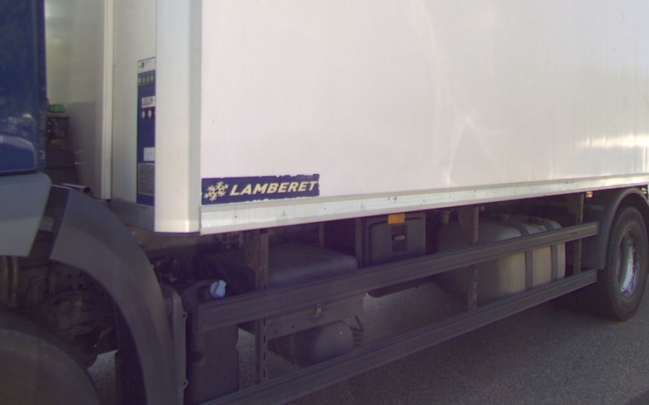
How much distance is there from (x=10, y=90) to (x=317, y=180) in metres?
1.23

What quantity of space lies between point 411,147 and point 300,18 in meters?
0.91

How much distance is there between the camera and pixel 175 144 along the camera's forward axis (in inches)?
82.9

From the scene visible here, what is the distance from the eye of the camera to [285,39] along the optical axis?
7.45ft

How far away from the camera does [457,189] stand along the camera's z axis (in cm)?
307

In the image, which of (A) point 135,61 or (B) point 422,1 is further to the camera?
(B) point 422,1

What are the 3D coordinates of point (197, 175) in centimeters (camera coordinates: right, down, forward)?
(-47, -10, 203)

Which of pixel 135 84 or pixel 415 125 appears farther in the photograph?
pixel 415 125

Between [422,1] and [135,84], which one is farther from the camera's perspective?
[422,1]

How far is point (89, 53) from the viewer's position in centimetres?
171

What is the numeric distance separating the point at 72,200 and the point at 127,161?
32cm

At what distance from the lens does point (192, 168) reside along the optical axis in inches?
81.0

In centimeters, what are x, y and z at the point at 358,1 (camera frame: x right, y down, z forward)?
(16, -90, 252)

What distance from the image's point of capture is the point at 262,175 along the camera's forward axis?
219 centimetres

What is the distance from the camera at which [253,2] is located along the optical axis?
6.99 ft

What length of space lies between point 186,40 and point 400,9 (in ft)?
3.86

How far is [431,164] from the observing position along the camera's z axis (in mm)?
2963

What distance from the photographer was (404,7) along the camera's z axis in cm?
273

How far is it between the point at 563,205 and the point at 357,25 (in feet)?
10.4

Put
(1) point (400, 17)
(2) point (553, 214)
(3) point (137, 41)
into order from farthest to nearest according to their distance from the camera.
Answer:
1. (2) point (553, 214)
2. (1) point (400, 17)
3. (3) point (137, 41)

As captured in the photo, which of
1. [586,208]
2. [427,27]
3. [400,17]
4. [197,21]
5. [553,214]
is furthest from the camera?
[586,208]

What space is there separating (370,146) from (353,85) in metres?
0.29

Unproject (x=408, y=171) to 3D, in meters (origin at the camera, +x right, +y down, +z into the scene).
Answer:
(0.42, -0.15, 2.81)
